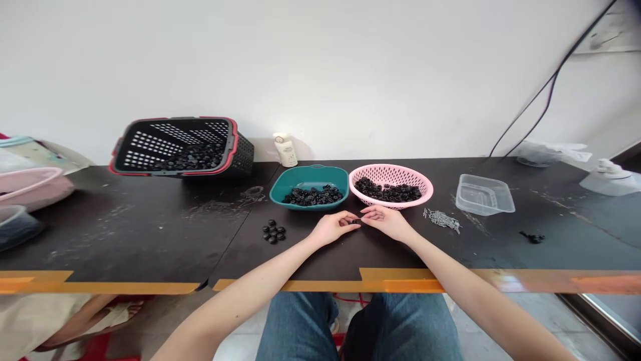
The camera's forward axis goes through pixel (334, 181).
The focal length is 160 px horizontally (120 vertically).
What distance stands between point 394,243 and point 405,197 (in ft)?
0.523

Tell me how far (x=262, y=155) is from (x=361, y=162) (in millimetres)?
437

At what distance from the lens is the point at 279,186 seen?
0.468 m

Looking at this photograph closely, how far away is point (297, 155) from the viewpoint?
711 millimetres

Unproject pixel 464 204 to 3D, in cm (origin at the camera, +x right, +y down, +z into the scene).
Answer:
(38.0, 9.0, 46.3)

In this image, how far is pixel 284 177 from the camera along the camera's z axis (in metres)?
0.511

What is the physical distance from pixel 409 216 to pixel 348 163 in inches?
15.63

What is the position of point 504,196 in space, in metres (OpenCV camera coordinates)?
(0.479, 0.058, 0.445)

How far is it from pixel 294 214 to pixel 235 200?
0.209 meters

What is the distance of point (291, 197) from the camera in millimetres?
482

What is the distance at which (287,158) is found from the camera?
2.126 feet

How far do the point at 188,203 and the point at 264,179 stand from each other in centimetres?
25.2

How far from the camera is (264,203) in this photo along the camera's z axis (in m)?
0.504

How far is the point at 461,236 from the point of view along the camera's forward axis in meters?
0.389

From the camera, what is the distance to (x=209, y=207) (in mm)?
498

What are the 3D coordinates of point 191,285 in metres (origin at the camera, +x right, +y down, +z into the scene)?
(-0.279, 0.272, 0.311)

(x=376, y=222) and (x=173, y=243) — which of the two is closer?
(x=376, y=222)

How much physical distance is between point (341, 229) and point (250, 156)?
1.672 ft

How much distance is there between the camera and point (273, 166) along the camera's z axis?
0.696 m

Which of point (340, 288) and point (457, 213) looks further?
point (457, 213)
